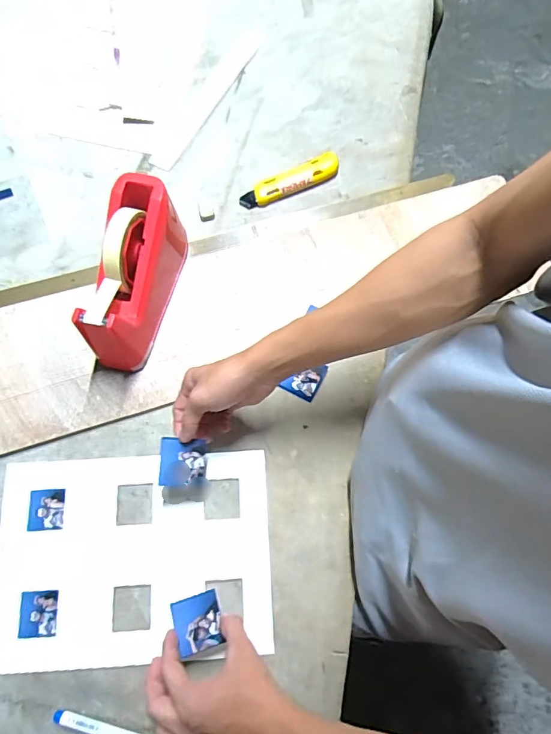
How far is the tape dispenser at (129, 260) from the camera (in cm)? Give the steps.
Edges: (161, 181), (103, 366)
Real span ≈ 22.6 cm
Span in the image = √((161 − 103)² + (366 − 181)²) = 194 px
Focal length ≈ 450 px
Distance from the camera = focal length × real span / span in the image = 450 × 22.6 / 194 = 52.4 cm
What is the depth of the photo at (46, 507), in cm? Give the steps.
Edges: (46, 489), (46, 530)
Real span ≈ 4.6 cm
Span in the image = 530 − 489 = 41 px
Distance from the camera = focal length × real span / span in the image = 450 × 4.6 / 41 = 50.5 cm
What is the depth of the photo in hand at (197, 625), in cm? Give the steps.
Edges: (194, 595), (207, 655)
Real span ≈ 5.9 cm
Span in the image = √((207 − 194)² + (655 − 595)²) = 61 px
Distance from the camera = focal length × real span / span in the image = 450 × 5.9 / 61 = 43.5 cm
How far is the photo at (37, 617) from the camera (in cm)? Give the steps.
Edges: (37, 591), (37, 638)
Real span ≈ 4.9 cm
Span in the image = 638 − 591 = 47 px
Distance from the camera = focal length × real span / span in the image = 450 × 4.9 / 47 = 46.9 cm
